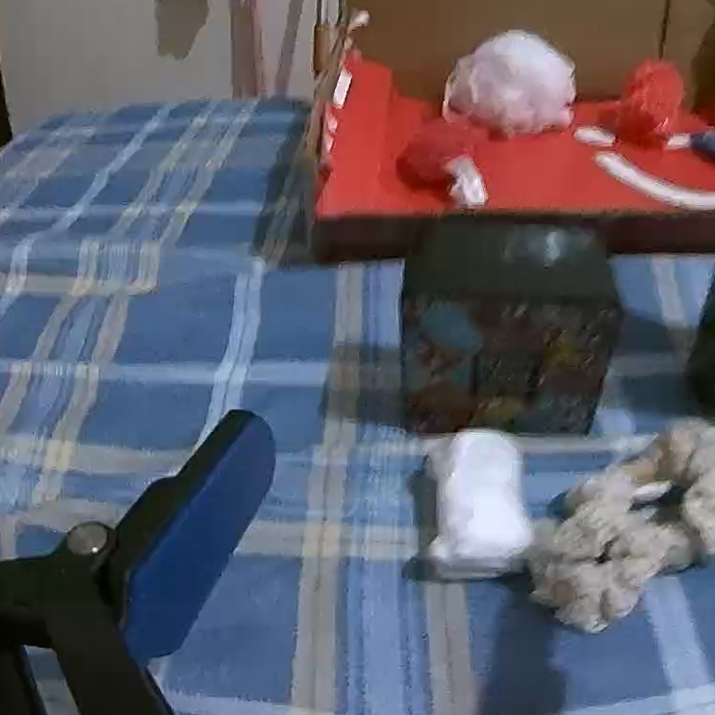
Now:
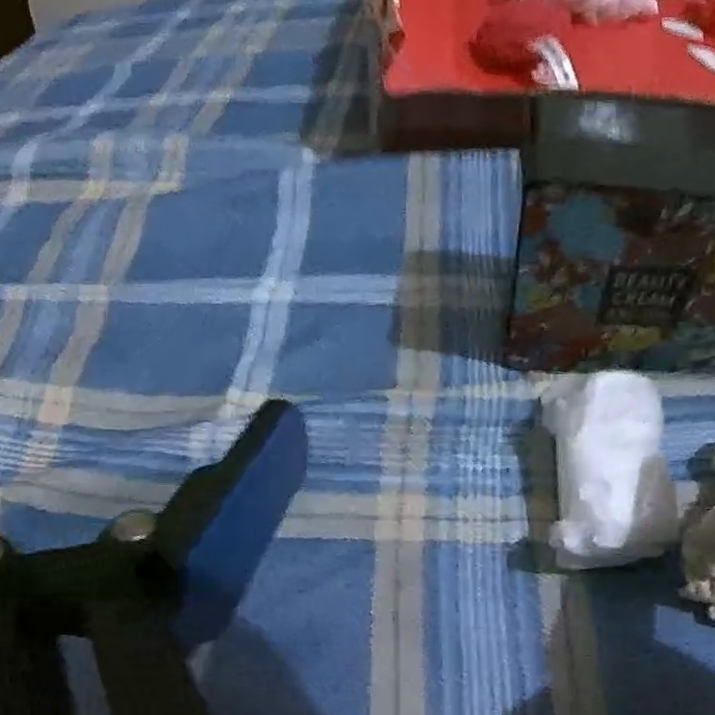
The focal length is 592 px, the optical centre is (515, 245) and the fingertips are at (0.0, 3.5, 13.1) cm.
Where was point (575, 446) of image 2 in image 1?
[447, 486]
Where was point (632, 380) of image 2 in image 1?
[495, 438]
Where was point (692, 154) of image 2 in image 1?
[536, 266]
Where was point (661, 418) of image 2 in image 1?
[521, 467]
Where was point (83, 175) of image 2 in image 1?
[71, 273]
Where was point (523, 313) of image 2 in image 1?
[413, 390]
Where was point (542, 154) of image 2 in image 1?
[415, 274]
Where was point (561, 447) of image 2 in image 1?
[439, 488]
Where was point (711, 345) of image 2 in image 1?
[570, 413]
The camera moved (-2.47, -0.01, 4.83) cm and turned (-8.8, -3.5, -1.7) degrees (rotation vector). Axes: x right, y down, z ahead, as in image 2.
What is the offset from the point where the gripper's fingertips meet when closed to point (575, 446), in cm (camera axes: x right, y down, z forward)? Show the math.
Match in image 1: (447, 486)
Lens distortion: large, but it mostly cancels out here
Without the rotation = (447, 486) rotated by (8.8, 3.5, 1.7) degrees = (480, 383)
Disparity in x = 480 - 575 = -95 px
Pixels from centre = 480 - 515 = -35 px
Depth = (focal length × move right - pixels from centre × move ahead) / disparity = (592 × (-2.47) - (-35) × 4.83) / (-95) = (-1462.24 - (-169.05)) / (-95) = -1293.19 / (-95) = 13.6 cm
Right of the camera ≈ 1.4 cm
Down from the camera ≈ 4.8 cm
From the fingertips = (right, down, depth) - fingertips = (1.4, 4.8, 13.6) - (0.0, 3.5, 13.1) = (1.4, 1.3, 0.5) cm
Would the fingertips close on that exact spot? maybe
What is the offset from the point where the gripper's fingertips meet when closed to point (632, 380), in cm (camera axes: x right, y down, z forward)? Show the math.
Match in image 1: (495, 438)
Lens distortion: small
Without the rotation = (495, 438) rotated by (8.8, 3.5, 1.7) degrees = (527, 341)
Disparity in x = 527 - 632 = -105 px
Pixels from centre = 527 - 515 = 12 px
Depth = (focal length × move right - pixels from centre × move ahead) / disparity = (592 × (-2.47) - 12 × 4.83) / (-105) = (-1462.24 - 57.96) / (-105) = -1520.2 / (-105) = 14.5 cm
Right of the camera ≈ 3.0 cm
Down from the camera ≈ 3.4 cm
From the fingertips = (right, down, depth) - fingertips = (3.0, 3.4, 14.5) - (0.0, 3.5, 13.1) = (3.0, -0.1, 1.4) cm
Would the fingertips close on that exact spot? maybe
